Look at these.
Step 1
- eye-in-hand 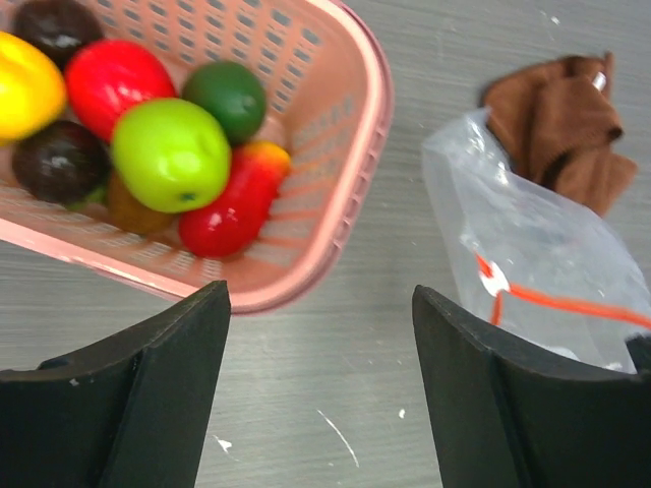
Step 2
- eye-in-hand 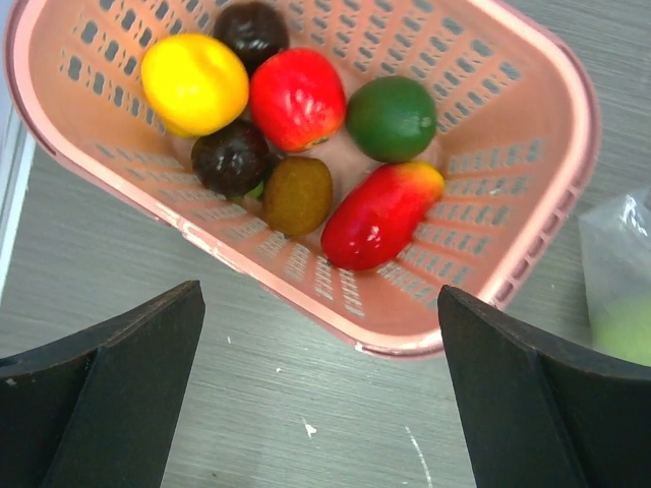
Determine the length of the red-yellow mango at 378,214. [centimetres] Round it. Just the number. 11
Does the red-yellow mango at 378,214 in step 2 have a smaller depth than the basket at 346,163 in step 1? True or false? False
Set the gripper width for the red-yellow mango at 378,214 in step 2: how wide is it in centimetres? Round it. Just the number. 6
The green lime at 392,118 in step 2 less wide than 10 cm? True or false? True
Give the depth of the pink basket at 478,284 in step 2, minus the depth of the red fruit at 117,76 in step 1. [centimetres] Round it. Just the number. -6
